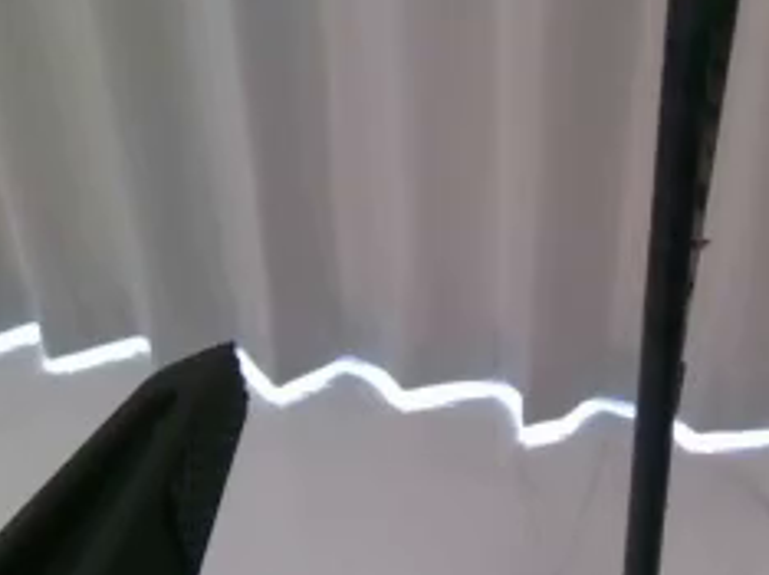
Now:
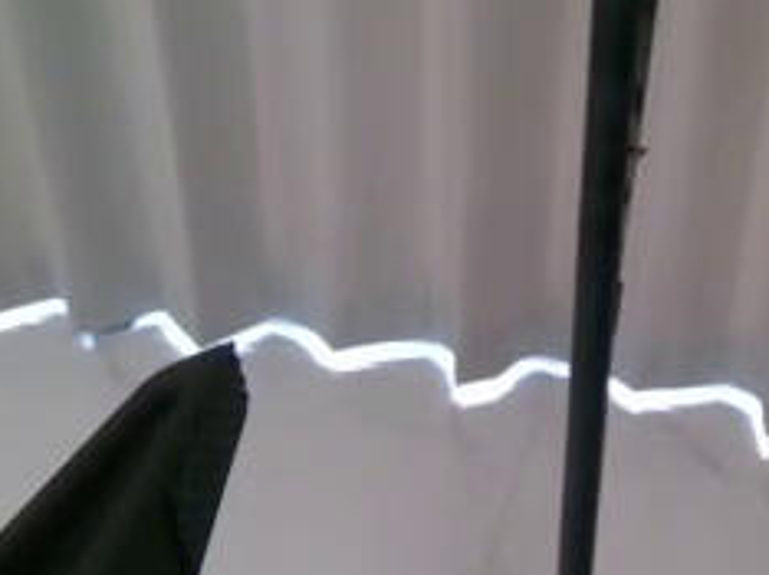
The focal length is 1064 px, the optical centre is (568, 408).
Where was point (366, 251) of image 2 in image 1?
[436, 294]
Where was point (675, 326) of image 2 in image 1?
[738, 369]
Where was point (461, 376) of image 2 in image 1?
[528, 416]
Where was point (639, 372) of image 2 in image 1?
[702, 415]
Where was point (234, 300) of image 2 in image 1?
[310, 340]
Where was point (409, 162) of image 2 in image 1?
[479, 210]
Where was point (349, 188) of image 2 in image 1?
[422, 235]
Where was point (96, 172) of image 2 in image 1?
[181, 217]
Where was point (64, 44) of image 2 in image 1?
[153, 97]
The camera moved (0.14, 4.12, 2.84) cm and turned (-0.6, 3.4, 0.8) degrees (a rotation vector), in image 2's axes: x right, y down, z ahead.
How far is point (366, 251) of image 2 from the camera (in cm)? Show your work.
Match in image 1: (436, 294)
Lens distortion: small
Without the rotation = (436, 294) rotated by (0.6, -3.4, -0.8) degrees = (369, 284)
Parallax in y = 284 − 251 = 33 px
Pixels from centre = 284 − 408 = -124 px
Depth = (focal length × move down − pixels from centre × move ahead) / parallax = (1064 × 4.12 − (-124) × 2.84) / 33 = (4383.68 − (-352.16)) / 33 = 4735.84 / 33 = 143.5 cm
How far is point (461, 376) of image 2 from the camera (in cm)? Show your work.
Match in image 1: (528, 416)
Lens distortion: small
Without the rotation = (528, 416) rotated by (0.6, -3.4, -0.8) degrees = (465, 406)
Parallax in y = 406 − 376 = 30 px
Pixels from centre = 406 − 408 = -2 px
Depth = (focal length × move down − pixels from centre × move ahead) / parallax = (1064 × 4.12 − (-2) × 2.84) / 30 = (4383.68 − (-5.68)) / 30 = 4389.36 / 30 = 146.3 cm
